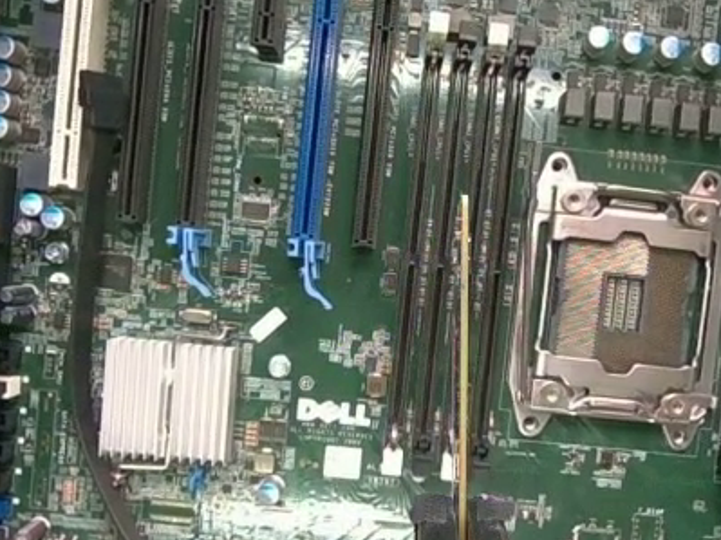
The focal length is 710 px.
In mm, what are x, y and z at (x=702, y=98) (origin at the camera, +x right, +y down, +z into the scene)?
(125, -63, 252)

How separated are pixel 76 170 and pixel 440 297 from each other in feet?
0.429

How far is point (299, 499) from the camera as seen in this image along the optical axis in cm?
26.0

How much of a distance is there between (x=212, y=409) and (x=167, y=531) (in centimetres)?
5.0

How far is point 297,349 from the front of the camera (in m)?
0.260

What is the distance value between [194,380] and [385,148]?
10.6 centimetres

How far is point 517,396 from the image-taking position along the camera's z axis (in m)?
0.255

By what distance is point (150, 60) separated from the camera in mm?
258

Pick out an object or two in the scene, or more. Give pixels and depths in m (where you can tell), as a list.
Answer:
- motherboard (300, 345): 0.260 m
- ram (463, 380)
- empty CPU socket (626, 298): 0.252 m
- silver heatsink (168, 396): 0.256 m

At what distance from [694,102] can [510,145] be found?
0.070 metres

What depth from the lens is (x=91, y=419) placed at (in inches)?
10.23

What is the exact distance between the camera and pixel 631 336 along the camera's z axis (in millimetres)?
251

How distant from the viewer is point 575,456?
0.838 feet

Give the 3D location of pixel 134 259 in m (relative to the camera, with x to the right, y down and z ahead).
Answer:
(-0.080, -0.004, 0.262)

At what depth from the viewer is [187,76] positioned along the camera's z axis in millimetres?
261
